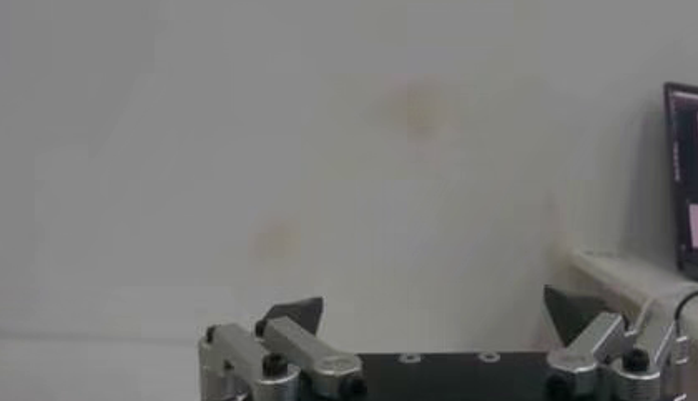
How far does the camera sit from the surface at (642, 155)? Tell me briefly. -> Measured from the camera, the surface at (642, 155) is 0.738 metres away.
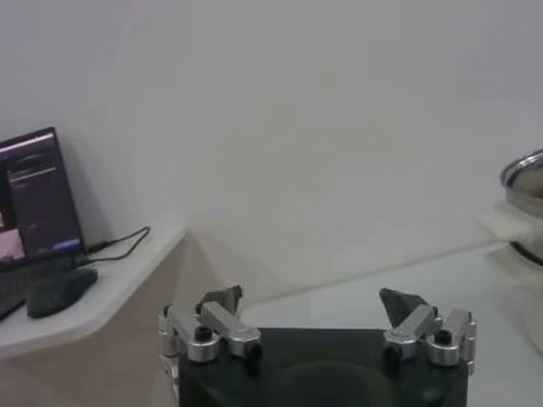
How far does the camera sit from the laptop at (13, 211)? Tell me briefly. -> Measured from the camera, the laptop at (13, 211) is 0.726 metres away.
